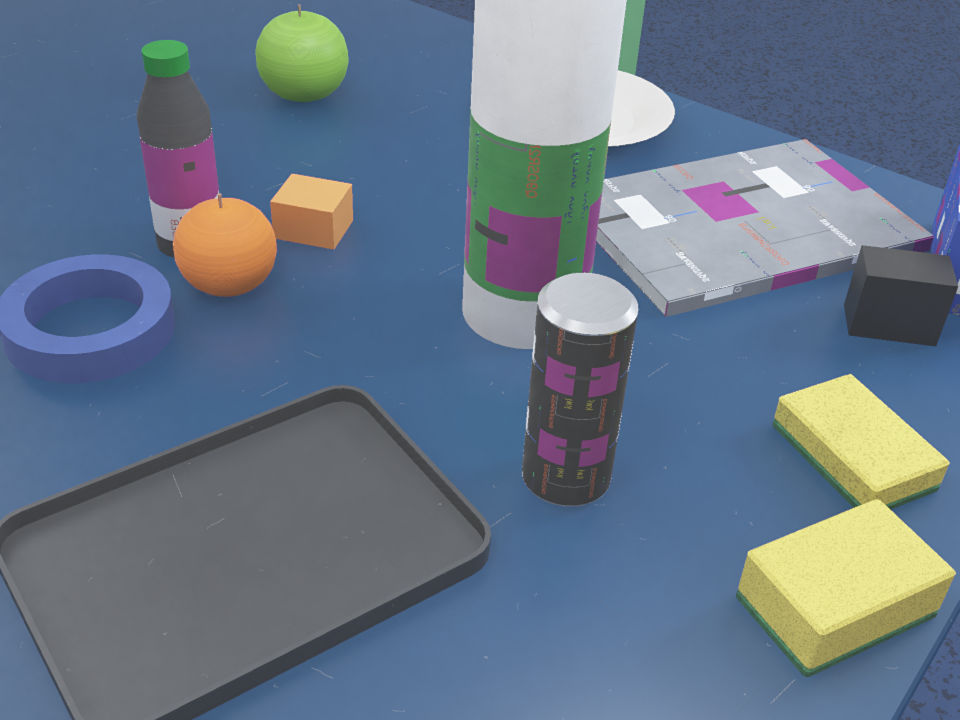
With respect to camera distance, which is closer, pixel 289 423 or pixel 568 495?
pixel 568 495

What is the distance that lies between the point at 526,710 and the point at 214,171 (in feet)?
1.499

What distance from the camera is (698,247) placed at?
2.852 ft

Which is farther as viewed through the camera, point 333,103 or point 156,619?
point 333,103

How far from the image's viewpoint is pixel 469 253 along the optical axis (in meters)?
0.771

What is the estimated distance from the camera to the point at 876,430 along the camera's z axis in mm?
700

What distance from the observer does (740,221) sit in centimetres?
90.0

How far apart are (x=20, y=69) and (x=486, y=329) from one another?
22.74 inches

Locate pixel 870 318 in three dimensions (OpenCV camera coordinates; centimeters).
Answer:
(27.0, -2.9, 80.3)

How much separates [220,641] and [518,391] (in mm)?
258

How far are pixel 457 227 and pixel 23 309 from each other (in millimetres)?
323

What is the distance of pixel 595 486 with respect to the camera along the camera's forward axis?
0.664 metres

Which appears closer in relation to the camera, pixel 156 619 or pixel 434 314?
pixel 156 619

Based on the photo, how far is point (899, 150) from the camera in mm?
2297

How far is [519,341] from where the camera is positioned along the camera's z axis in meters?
0.783

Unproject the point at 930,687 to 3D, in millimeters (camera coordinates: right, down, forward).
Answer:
(509, 370, 1310)

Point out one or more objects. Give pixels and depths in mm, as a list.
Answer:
- book (744, 225): 896 mm
- sponge (843, 586): 588 mm

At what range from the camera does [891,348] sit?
0.805 meters
